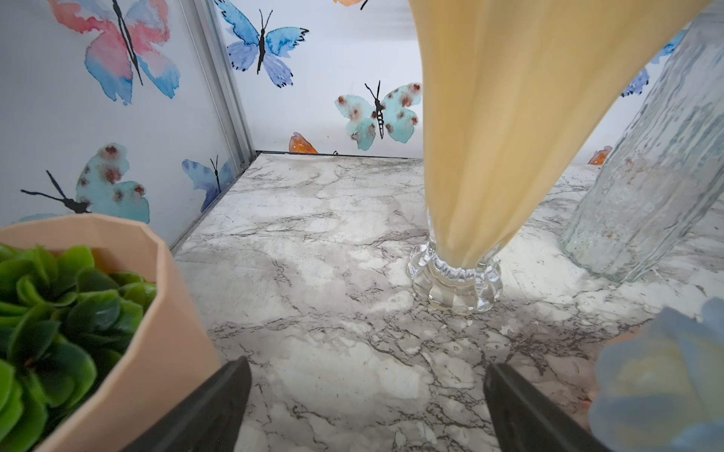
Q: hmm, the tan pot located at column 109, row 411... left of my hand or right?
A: Left, as far as I can tell.
